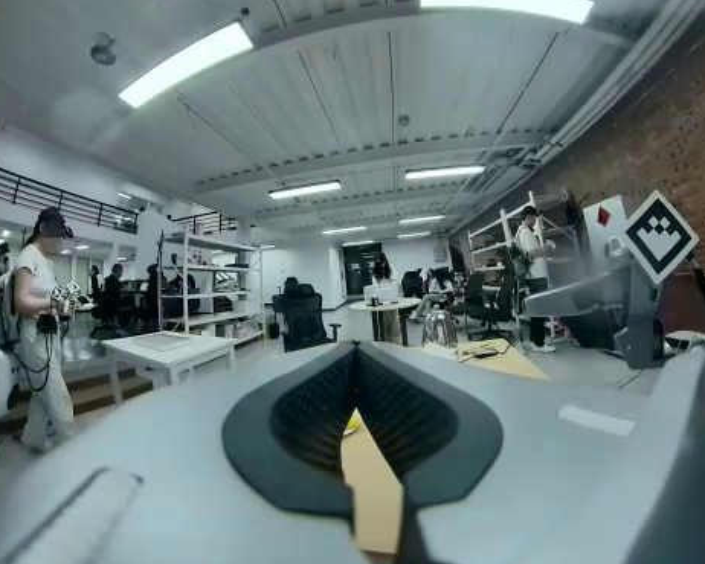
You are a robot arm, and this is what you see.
> Is the spot at pixel (324, 205) more distant from the camera than 3.1 m?
A) Yes
B) No
A) Yes
> Camera distance of the spot at pixel (360, 87)?
A) 7.26 m
B) 2.66 m
C) 4.40 m
D) 1.61 m
D) 1.61 m
> What's the distance from my viewpoint to the spot at pixel (183, 182)?
A) 2.89 m
B) 1.37 m
C) 6.11 m
D) 12.92 m
A) 2.89 m
> Give the depth of the spot at pixel (392, 197) relative to the camera.
A) 9.11 m
B) 4.34 m
C) 19.16 m
D) 2.06 m
B) 4.34 m
> How far is the spot at pixel (382, 107) from me, looking through this camera?
A) 1.92 m
B) 1.29 m
C) 0.87 m
A) 1.92 m
> Quick one: the spot at pixel (324, 188) nearer the lens than the spot at pixel (385, 134)?
A) No
B) Yes
A) No
